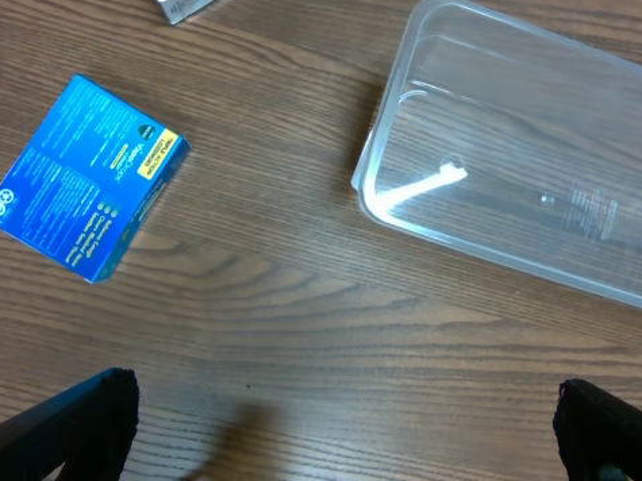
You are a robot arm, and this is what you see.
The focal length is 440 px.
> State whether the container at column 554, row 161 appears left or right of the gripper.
Right.
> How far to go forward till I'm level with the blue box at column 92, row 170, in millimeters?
201 mm.
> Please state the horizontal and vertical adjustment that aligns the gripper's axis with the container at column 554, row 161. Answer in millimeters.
169 mm right, 26 mm down.
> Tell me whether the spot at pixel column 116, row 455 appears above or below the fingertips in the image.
Below.
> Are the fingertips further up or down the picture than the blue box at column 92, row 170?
Down.
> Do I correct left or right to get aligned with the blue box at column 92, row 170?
Left.
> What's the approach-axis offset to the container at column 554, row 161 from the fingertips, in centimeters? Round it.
27 cm.
